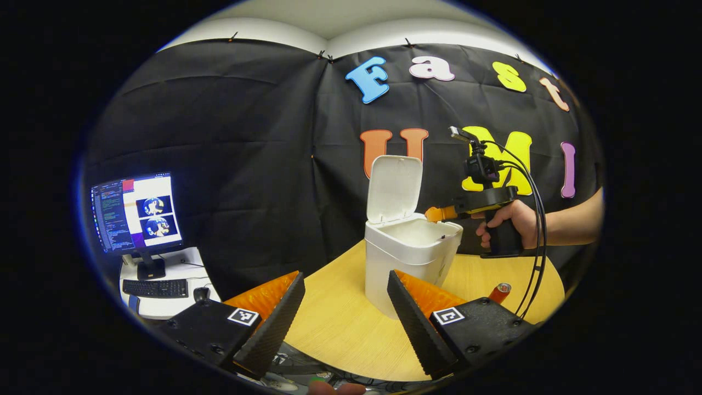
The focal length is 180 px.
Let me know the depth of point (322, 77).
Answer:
78.2cm.
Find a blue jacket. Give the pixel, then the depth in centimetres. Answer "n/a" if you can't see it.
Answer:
n/a
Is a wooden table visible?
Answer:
Yes.
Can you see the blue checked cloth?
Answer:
No.
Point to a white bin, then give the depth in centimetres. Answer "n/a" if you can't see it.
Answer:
(408, 263), 30.5cm
